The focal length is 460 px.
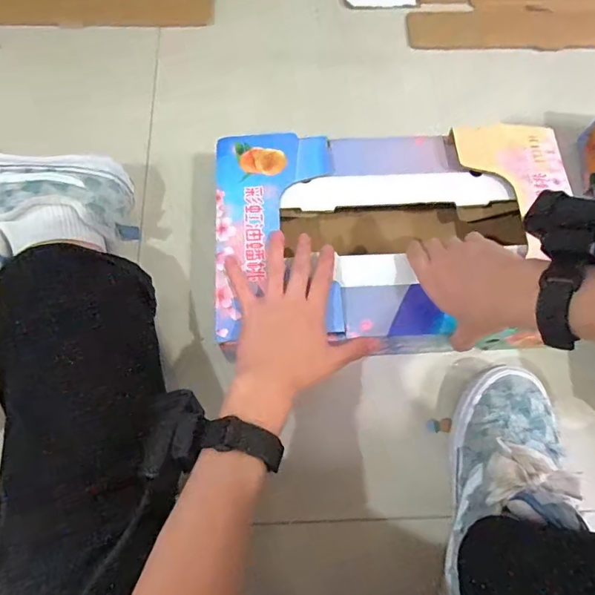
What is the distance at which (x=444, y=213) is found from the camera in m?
0.607

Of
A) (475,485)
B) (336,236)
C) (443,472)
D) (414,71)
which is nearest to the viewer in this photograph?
(475,485)

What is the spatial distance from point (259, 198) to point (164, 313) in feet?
0.598

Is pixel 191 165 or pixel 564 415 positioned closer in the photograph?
pixel 564 415

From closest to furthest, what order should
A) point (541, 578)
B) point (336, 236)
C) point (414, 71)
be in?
1. point (541, 578)
2. point (336, 236)
3. point (414, 71)

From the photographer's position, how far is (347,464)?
1.688 feet

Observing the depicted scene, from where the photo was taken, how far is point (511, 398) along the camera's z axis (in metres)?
0.479

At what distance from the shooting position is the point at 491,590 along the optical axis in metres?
0.368

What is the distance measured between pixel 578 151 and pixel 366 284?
0.409 metres

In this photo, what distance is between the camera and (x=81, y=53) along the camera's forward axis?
71.4 cm

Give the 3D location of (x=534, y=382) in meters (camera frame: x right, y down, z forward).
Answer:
(0.252, 0.090, 0.490)

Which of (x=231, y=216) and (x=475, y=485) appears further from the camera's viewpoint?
(x=231, y=216)

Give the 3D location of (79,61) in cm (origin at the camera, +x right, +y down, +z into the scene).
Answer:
(-33.7, -36.3, 71.0)

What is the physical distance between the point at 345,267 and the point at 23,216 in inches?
13.89

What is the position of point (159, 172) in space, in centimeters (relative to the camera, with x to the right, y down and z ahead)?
(-19.1, -17.3, 63.8)

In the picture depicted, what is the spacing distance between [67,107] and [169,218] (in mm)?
256

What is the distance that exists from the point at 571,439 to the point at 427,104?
51.7 cm

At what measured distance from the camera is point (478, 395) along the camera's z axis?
49.6 cm

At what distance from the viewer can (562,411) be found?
539 millimetres

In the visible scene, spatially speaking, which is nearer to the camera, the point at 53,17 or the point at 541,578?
the point at 541,578

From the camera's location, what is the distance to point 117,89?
69.0 centimetres

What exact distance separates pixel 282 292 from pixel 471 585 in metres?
0.299

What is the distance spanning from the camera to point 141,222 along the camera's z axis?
61.1 cm
